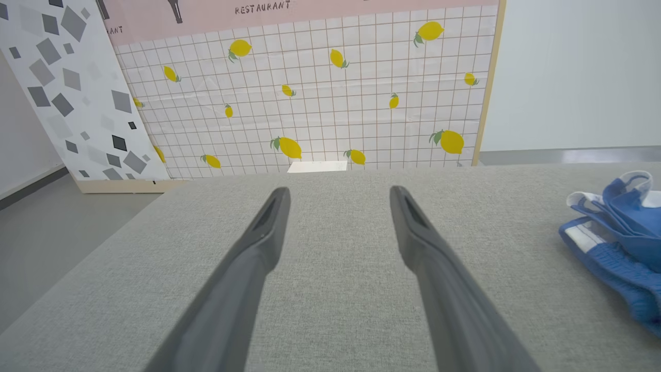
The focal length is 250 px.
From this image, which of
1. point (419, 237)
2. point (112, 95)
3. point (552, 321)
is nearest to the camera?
point (419, 237)

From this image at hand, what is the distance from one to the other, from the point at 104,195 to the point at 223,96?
0.93 metres

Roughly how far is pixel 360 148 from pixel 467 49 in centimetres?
45.8

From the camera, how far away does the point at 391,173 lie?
0.43 m

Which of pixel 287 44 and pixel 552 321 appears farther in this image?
pixel 287 44

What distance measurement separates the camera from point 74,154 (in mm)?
1149

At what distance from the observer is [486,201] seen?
1.062ft

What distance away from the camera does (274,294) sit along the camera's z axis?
0.787ft

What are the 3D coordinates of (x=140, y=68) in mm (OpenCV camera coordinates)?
(-675, -393, 903)

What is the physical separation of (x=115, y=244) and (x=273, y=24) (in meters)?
0.73

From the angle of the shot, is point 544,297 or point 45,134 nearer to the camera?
point 544,297

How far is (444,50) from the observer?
2.514 feet

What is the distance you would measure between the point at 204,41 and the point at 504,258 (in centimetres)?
98.1

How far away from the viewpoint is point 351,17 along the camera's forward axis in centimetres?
75.3

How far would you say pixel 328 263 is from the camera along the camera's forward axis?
0.864ft

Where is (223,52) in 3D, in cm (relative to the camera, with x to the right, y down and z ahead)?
(-34.3, -41.4, 84.5)

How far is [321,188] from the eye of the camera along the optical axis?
0.40 meters

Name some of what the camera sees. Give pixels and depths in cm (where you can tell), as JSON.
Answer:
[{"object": "lemon-patterned screen", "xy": [310, 93], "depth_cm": 88.0}, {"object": "grey-speckled panel", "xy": [67, 77], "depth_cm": 94.5}, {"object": "garment", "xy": [619, 227]}]
